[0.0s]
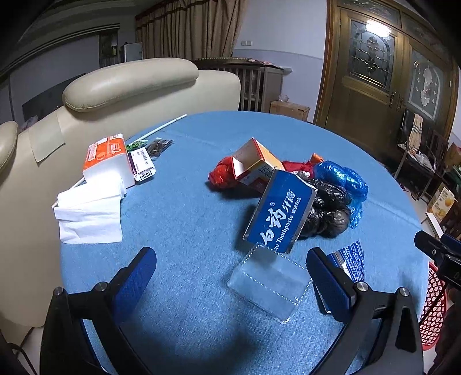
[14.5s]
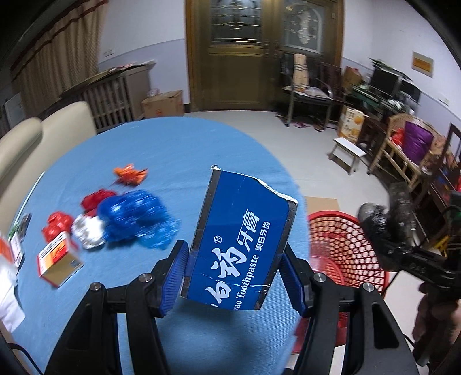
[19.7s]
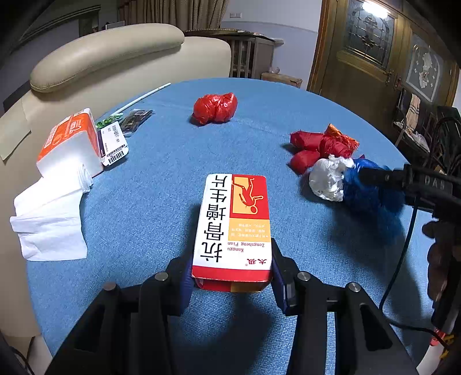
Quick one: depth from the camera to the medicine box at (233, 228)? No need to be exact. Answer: 0.11 metres
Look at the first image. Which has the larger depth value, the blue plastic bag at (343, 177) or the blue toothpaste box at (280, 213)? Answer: the blue plastic bag
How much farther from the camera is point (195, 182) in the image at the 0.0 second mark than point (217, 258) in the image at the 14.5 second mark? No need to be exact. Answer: 0.21 metres
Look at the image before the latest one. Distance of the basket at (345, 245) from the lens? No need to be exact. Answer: 0.35 metres
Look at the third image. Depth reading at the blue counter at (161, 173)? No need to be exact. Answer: 0.20 metres
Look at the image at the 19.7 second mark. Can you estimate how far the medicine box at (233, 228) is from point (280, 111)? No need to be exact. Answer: 0.34 metres
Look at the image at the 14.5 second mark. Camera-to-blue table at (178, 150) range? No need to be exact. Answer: 0.41 metres
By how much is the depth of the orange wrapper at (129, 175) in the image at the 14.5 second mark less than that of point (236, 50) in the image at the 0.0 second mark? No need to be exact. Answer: 1.79 metres
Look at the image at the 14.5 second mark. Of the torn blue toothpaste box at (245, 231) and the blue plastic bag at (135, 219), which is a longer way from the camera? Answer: the blue plastic bag
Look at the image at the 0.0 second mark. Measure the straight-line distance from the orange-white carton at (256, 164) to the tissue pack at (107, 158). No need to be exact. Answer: 0.24 metres
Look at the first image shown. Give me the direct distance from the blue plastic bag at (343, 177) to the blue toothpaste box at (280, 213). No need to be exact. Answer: 0.12 metres
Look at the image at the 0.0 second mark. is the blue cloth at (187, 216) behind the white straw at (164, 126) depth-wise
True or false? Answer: false
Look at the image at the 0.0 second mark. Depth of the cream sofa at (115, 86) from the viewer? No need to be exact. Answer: 0.35 metres
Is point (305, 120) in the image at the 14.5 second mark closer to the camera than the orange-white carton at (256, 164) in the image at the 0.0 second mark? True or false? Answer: false
